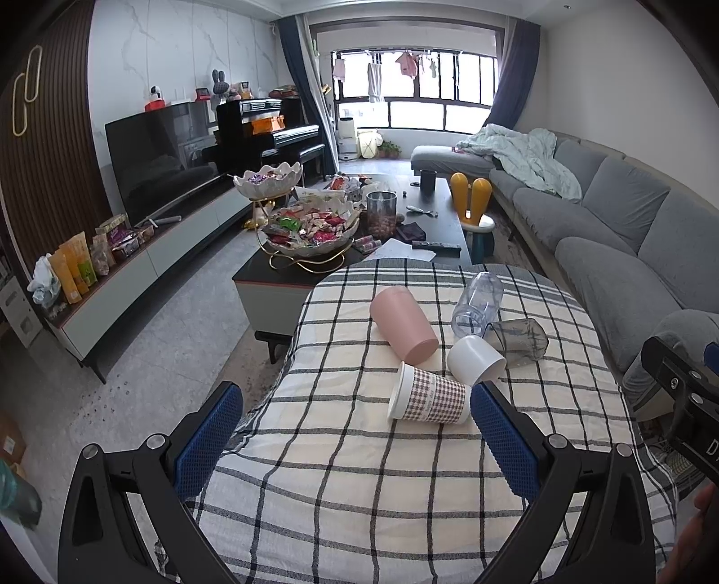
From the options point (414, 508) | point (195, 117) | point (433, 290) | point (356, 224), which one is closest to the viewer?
point (414, 508)

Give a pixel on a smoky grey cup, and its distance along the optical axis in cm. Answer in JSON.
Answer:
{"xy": [519, 342], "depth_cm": 37.6}

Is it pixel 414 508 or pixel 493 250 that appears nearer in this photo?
pixel 414 508

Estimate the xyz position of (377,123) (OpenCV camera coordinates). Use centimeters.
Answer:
(36.2, -312.1, 399.7)

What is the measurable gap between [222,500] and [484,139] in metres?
3.167

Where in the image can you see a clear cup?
[477, 304]

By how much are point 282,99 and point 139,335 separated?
297.3cm

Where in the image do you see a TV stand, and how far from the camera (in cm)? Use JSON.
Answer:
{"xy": [148, 265], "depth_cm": 118.2}

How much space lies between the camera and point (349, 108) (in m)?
3.861

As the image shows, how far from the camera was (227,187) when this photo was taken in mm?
1828

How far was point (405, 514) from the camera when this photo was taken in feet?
0.765

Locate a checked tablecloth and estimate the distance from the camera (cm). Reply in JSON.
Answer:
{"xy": [360, 494], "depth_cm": 25.3}

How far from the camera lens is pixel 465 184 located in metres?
1.233

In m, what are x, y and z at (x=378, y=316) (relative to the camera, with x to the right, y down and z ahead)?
(0.033, 0.017, 0.417)

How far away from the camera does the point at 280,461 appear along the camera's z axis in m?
0.289

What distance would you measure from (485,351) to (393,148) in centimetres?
472.8

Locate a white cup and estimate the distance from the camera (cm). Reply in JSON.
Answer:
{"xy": [477, 360], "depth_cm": 32.3}

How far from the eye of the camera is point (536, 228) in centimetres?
117.1

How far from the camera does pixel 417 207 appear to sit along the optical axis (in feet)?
3.736

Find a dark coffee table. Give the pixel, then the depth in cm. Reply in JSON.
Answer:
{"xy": [443, 223], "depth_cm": 101.0}

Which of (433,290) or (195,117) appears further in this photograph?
(195,117)

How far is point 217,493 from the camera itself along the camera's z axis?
0.684 ft

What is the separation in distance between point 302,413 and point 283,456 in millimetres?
67
